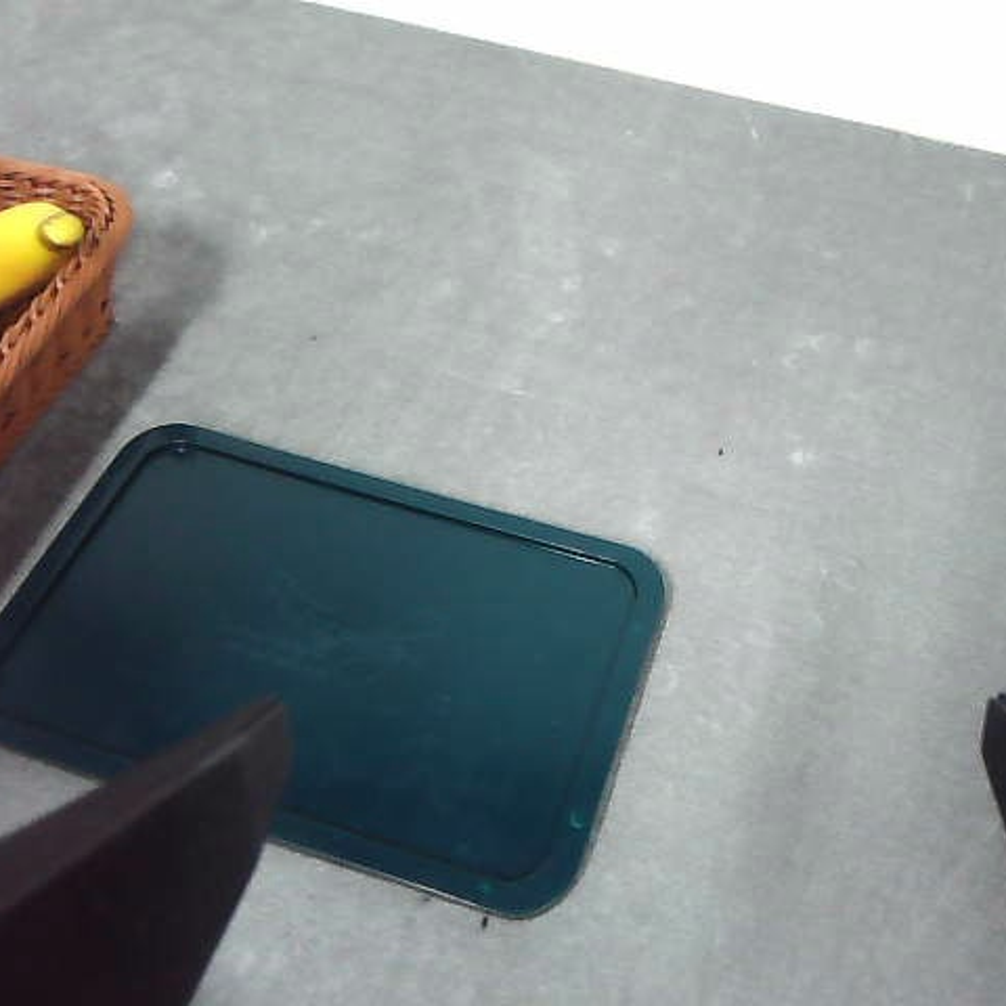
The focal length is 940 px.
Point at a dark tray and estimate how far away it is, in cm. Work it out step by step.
Position in the image: (325, 650)
Opposite edges: (43, 556), (621, 751)
Apparent span = √((621 − 43)² + (751 − 556)²) = 610 px
Physical span ≈ 27.0 cm
Depth = focal length × physical span ÷ apparent span = 940 × 27.0 ÷ 610 = 41.6 cm
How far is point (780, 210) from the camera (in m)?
0.580
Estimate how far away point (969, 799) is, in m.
0.386
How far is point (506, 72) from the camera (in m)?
0.646
